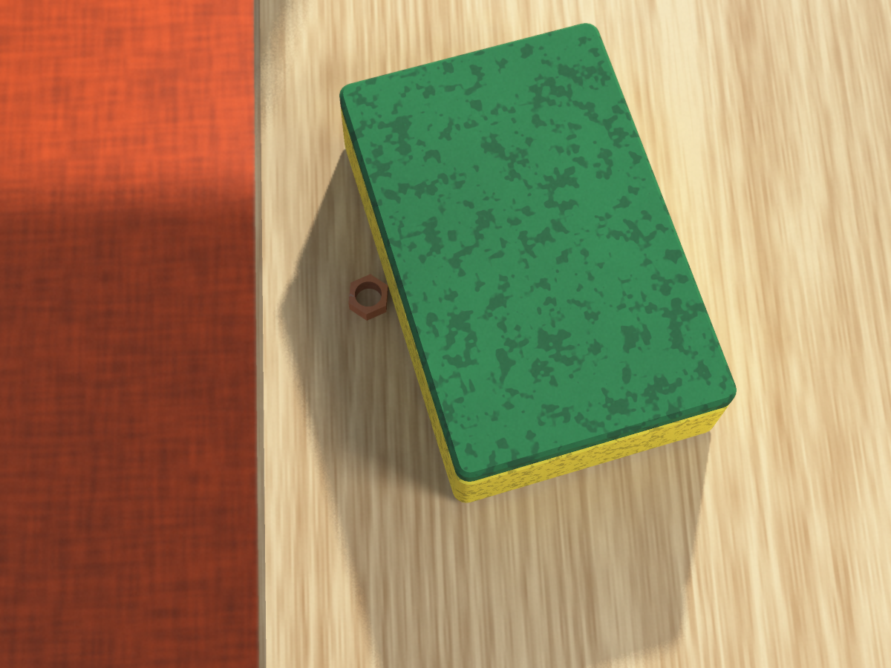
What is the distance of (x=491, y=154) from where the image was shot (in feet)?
1.163

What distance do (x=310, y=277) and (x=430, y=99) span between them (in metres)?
0.056

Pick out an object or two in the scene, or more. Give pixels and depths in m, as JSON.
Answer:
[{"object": "sponge", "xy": [532, 262], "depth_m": 0.345}]

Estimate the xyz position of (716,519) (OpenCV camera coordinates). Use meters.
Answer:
(0.067, 0.046, 0.355)

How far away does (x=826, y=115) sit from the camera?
393 millimetres

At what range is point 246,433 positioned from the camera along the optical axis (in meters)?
1.077

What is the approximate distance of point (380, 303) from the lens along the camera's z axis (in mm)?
367

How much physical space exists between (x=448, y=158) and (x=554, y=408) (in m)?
0.069

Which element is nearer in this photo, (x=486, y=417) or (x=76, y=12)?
(x=486, y=417)

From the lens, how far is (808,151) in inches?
15.32

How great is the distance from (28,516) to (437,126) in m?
0.782

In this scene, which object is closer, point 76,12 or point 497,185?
point 497,185

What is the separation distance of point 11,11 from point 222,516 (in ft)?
1.537

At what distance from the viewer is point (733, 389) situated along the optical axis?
336 millimetres

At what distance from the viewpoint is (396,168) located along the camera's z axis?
35.3 centimetres

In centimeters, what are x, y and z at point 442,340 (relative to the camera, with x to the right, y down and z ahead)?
(-0.1, 0.1, 33.8)

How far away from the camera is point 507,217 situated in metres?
0.349

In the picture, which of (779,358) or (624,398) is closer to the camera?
(624,398)
